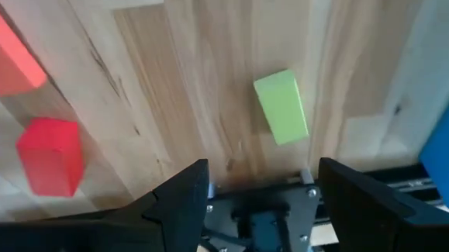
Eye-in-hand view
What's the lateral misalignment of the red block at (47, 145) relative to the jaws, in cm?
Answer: Left: 15.0cm.
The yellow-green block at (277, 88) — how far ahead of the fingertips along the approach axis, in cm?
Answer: 9.3cm.
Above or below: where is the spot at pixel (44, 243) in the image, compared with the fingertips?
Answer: Below.
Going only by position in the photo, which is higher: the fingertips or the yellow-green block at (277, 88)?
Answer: The yellow-green block at (277, 88).
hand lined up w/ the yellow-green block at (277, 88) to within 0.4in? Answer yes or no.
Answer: No.
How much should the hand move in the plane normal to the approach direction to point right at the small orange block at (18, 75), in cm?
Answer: Left: 14.9cm and up: 3.1cm.
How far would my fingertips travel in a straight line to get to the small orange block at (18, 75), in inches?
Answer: 6.4in.
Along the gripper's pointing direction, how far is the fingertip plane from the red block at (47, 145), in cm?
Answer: 6.4cm.
